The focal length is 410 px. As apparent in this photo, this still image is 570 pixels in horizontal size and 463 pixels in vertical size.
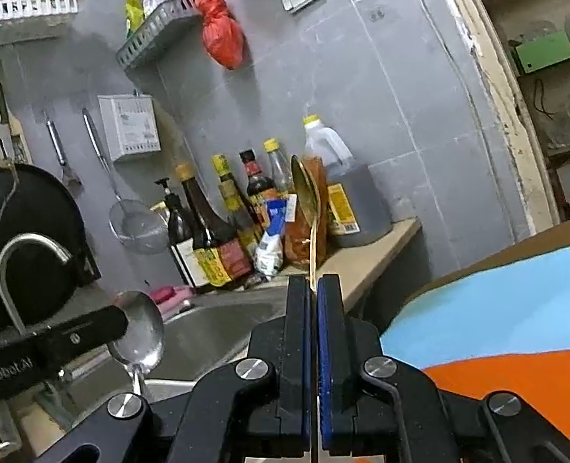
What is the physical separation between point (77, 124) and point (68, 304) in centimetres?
40.4

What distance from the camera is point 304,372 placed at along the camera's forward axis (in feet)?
0.286

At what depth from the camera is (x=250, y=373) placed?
0.270 feet

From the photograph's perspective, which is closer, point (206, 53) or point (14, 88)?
point (14, 88)

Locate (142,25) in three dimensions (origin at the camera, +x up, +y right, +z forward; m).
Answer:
(0.469, -0.339, 0.819)

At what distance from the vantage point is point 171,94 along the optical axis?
101.2 centimetres

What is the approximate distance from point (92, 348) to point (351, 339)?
0.483 feet

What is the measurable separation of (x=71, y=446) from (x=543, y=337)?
29.1 cm

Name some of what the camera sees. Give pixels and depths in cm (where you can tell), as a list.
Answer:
- silver spoon (138,336): 21.5 cm
- gold spoon (310,201)

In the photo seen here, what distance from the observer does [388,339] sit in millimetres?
368

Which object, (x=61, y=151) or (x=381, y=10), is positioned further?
(x=61, y=151)

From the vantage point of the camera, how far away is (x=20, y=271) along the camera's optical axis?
0.639m

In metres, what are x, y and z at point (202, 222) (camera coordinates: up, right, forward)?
(0.016, -0.165, 0.801)

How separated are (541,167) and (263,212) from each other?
56.3 cm

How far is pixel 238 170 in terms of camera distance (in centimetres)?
96.1

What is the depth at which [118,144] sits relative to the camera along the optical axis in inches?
33.03

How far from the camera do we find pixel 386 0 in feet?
2.013

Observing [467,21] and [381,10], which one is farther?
[381,10]
